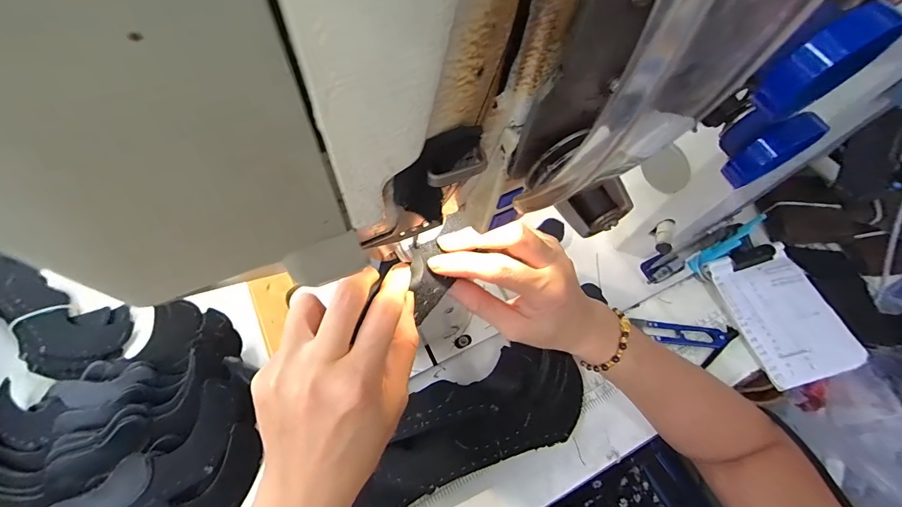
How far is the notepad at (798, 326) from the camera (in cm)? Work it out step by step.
Edges: (726, 257), (811, 381)
True size: about 16.6 cm
Apparent size = sqrt((811 - 726)^2 + (381 - 257)^2) = 150 px
Focal length: about 390 px
Depth = focal length * true size / apparent size = 390 * 16.6 / 150 = 43.2 cm
